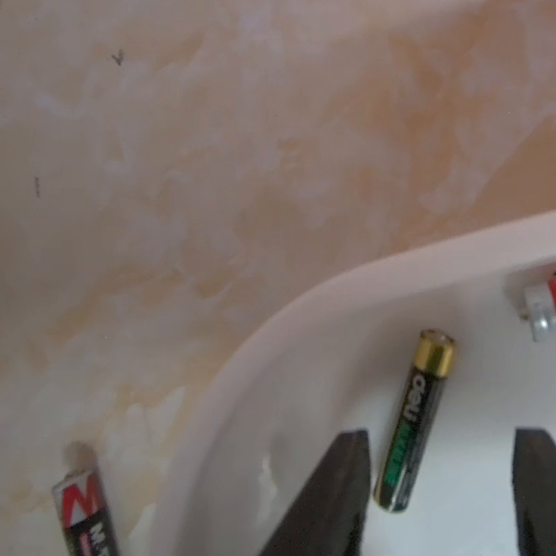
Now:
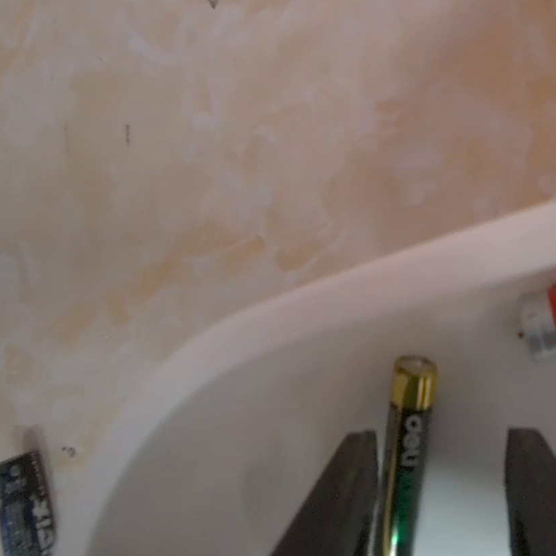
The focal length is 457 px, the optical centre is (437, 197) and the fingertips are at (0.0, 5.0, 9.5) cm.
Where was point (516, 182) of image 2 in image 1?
[400, 201]
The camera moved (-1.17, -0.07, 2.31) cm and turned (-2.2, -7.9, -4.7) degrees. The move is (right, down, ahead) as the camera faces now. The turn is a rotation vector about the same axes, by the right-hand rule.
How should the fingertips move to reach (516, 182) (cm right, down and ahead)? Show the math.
In image 1: (400, 201)
Lens distortion: small
With the camera's turn undone = (400, 201) rotated by (2.2, 7.9, 4.7) degrees = (464, 183)
Parallax in x = 464 - 516 = -52 px
Pixels from centre = 464 - 437 = 27 px
Depth = (focal length * move right - pixels from centre * move ahead) / parallax = (457 * (-1.17) - 27 * 2.31) / (-52) = (-534.69 - 62.37) / (-52) = -597.06 / (-52) = 11.5 cm
Right of the camera = (x - centre x) * depth / focal length = (516 - 437) * 11.5 / 457 = 2.0 cm
Down from the camera = (y - centre y) * depth / focal length = (182 - 197) * 11.5 / 457 = -0.4 cm
Offset = (right, down, depth) - fingertips = (2.0, -0.4, 11.5) - (0.0, 5.0, 9.5) = (2.0, -5.4, 2.0) cm
Between the fingers? no
